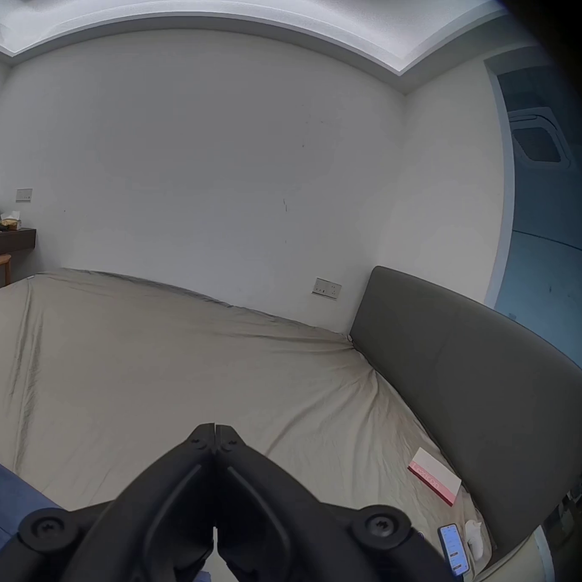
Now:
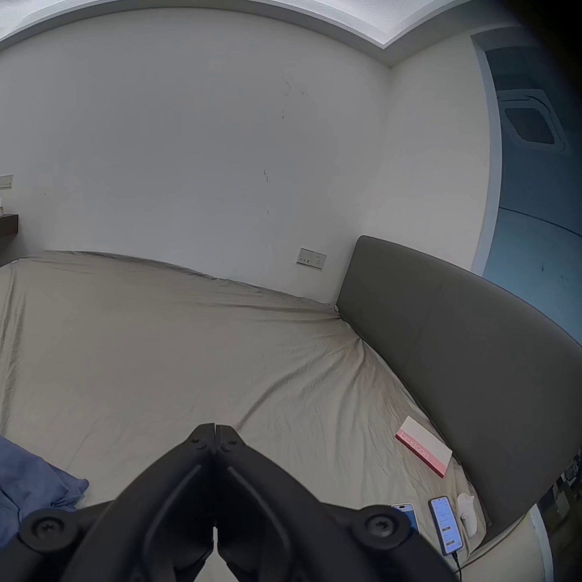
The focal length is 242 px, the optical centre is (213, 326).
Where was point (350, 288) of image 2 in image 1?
[363, 318]
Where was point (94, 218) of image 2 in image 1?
[112, 239]
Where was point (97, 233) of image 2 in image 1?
[115, 254]
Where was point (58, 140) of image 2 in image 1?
[79, 157]
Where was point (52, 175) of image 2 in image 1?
[72, 192]
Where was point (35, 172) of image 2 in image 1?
[54, 188]
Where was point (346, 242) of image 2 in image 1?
[360, 272]
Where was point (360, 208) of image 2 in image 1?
[375, 238]
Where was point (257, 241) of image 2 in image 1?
[274, 270]
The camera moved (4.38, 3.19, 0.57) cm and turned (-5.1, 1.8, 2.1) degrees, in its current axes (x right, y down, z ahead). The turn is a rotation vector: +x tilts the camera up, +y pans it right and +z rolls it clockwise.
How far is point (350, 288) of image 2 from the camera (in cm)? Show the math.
Match in image 1: (363, 318)
Lens distortion: too large to triangulate
Depth by eye ≈ 129.0 cm
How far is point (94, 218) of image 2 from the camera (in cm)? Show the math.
Match in image 1: (112, 239)
Lens distortion: too large to triangulate
Depth by eye ≈ 128.2 cm
